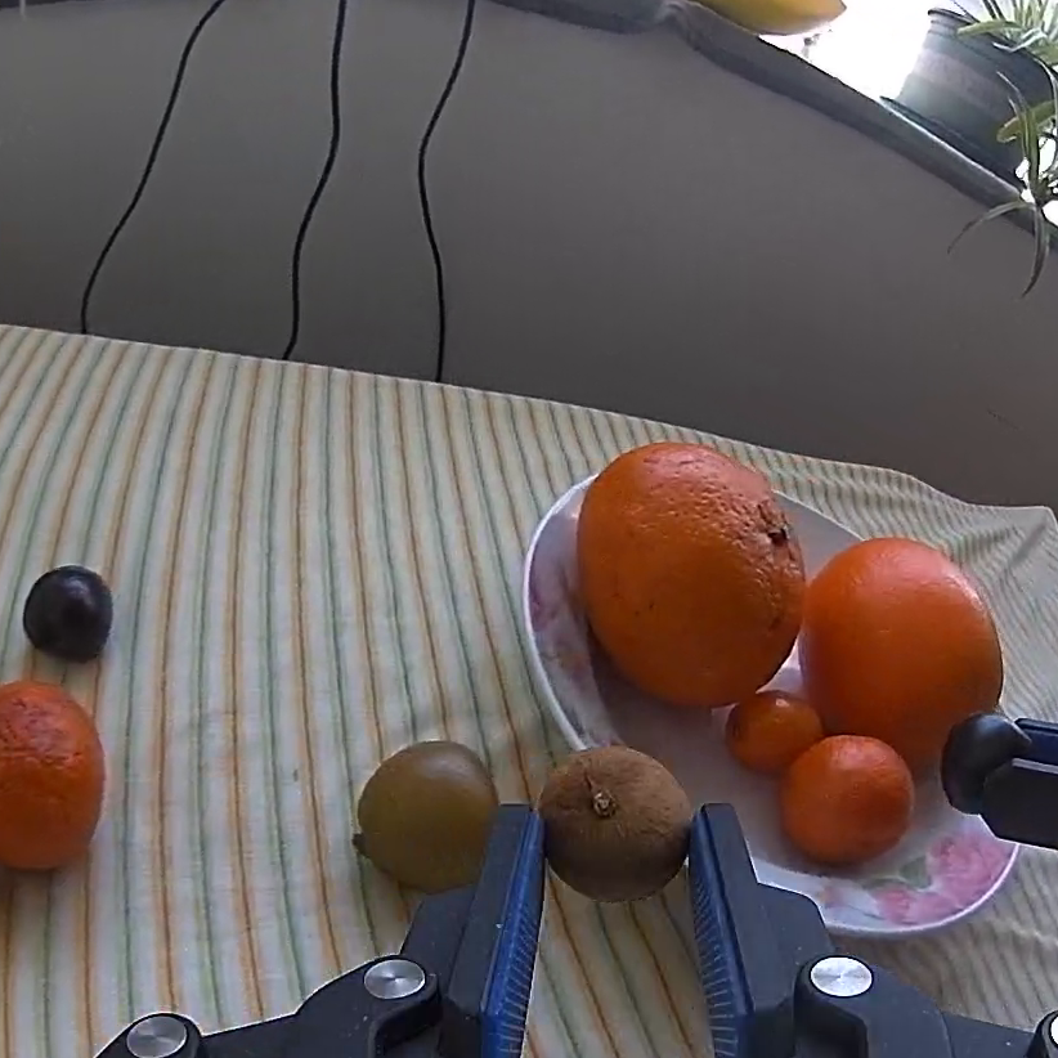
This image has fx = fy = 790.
- Which horizontal direction in the camera image points from the tangerine at <900, 648> toward the brown round fruit at <614, 811>: left or right?
[A] right [B] left
- B
- If the brown round fruit at <614, 811> is handed over to where the potted plant sits, which way does it travel in the image, left or right?
[A] right [B] left
- A
- If they were matching objects, which would take up fewer pixels in this wrist-camera shot, the potted plant or the tangerine at <900, 648>?
[A] the tangerine [B] the potted plant
- B
- To slide the tangerine at <900, 648> toward the centre of the photo, which side of it should you push on, left or right?
[A] right [B] left
- A
- If paint floods the photo upward from the bottom, does the tangerine at <900, 648> stay clear of it longer than the potted plant?
[A] yes [B] no
- B
- Which side of the potted plant do I nudge, right or left, so it ends up farther from the middle of the image?
[A] left [B] right
- A
